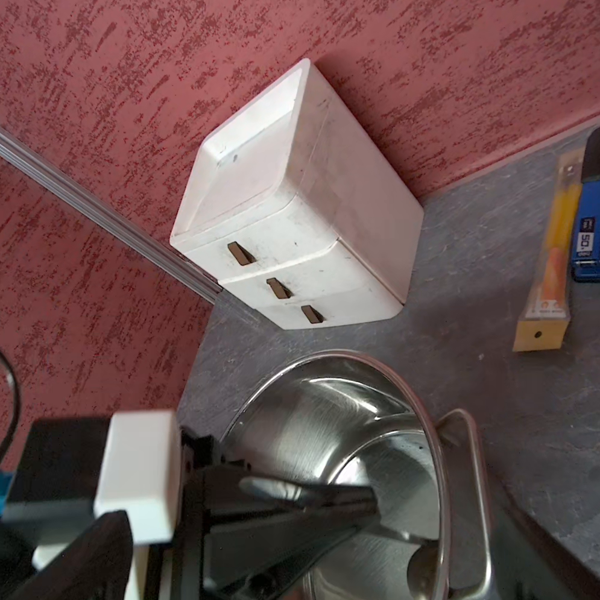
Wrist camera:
Input: narrower than 40 cm, the white box seen at (298, 192)?
Output: yes
